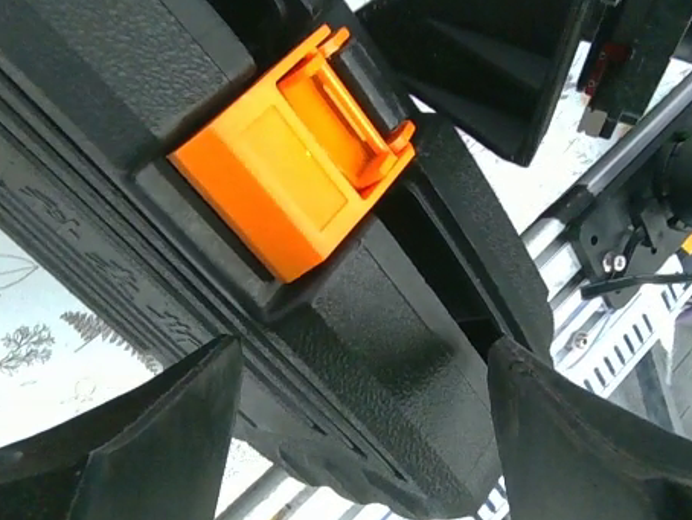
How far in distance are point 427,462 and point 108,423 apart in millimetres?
81

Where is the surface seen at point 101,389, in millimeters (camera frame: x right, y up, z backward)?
(-105, -56, -258)

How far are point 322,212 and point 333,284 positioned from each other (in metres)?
0.02

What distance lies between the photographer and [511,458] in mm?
123

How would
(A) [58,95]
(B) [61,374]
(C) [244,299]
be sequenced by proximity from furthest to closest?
(B) [61,374] > (C) [244,299] > (A) [58,95]

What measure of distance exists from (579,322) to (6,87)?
34.5 centimetres

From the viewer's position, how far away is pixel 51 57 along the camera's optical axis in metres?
0.10

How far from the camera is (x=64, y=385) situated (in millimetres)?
252

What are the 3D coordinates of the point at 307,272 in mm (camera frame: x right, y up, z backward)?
(-8, -3, -127)

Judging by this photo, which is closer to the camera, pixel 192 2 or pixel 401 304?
pixel 192 2

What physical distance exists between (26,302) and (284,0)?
0.18m

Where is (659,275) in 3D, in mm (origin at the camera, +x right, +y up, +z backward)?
(199, -10, -364)

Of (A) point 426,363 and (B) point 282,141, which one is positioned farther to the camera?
(A) point 426,363

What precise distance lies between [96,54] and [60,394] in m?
0.19

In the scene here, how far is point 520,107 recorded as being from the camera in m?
0.16

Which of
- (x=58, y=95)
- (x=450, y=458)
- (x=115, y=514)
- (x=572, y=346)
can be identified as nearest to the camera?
(x=115, y=514)

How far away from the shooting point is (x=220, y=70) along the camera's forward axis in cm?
11.3

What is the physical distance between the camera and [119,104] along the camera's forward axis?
0.10 metres

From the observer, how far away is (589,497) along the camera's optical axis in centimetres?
7.9

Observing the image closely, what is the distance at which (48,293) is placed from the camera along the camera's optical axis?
0.809 feet

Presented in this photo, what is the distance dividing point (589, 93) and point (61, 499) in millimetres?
165

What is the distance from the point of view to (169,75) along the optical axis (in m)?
0.11

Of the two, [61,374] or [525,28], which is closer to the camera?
[525,28]
